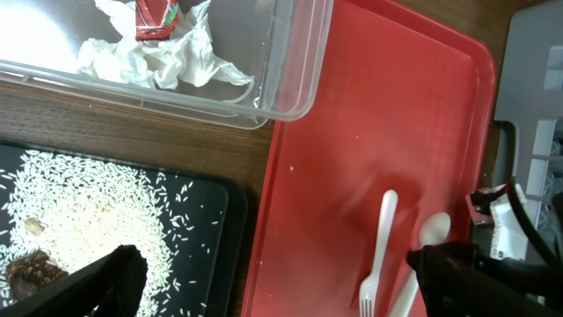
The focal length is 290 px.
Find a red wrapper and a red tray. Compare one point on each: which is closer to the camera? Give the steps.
Red wrapper: pixel (159, 30), depth ≈ 20.0 cm
Red tray: pixel (390, 133), depth ≈ 34.6 cm
Depths: 20.0 < 34.6
Closer: red wrapper
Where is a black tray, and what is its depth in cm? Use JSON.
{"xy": [217, 194], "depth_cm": 27.7}
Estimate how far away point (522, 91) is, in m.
0.383
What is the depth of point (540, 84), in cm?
36.7
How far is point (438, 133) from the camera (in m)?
0.374
